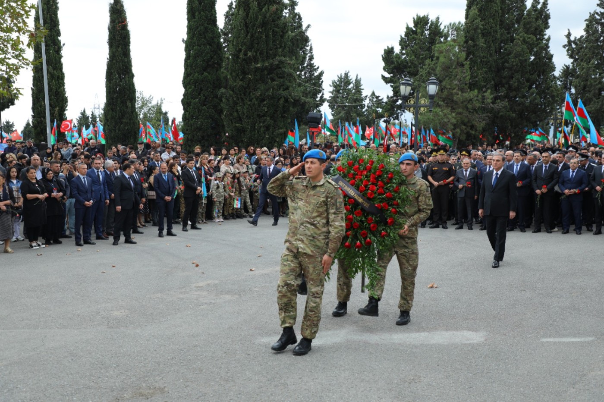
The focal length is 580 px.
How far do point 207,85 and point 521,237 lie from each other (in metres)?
24.2

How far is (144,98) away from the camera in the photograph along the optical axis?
60406mm

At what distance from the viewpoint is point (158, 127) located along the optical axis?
6981 cm

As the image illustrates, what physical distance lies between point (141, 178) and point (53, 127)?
22.1 metres

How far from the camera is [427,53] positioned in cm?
5216

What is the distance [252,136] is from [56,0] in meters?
16.1

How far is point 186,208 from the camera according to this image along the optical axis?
50.8 ft

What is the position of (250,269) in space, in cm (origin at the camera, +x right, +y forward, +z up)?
(-90, 1013, -121)

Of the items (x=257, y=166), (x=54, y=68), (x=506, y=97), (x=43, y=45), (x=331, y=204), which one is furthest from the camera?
(x=506, y=97)

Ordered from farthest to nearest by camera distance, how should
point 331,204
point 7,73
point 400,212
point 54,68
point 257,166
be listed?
point 54,68, point 257,166, point 7,73, point 400,212, point 331,204

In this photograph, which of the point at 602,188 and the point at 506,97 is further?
the point at 506,97

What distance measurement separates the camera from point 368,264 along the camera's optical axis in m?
6.97

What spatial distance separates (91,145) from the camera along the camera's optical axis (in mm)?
22641

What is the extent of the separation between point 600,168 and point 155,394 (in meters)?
13.8

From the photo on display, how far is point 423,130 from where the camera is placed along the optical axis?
125 feet

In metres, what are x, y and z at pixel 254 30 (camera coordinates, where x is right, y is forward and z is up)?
(-2.55, 30.89, 9.13)

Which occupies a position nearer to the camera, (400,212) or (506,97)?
(400,212)

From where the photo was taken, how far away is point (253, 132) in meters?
31.6

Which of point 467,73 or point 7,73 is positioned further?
point 467,73

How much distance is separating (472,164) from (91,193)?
10.7 meters

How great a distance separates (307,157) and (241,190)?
1338 cm

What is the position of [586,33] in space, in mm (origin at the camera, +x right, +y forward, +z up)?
(26908, 54594, 15810)

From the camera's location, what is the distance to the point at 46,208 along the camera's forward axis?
13.1m
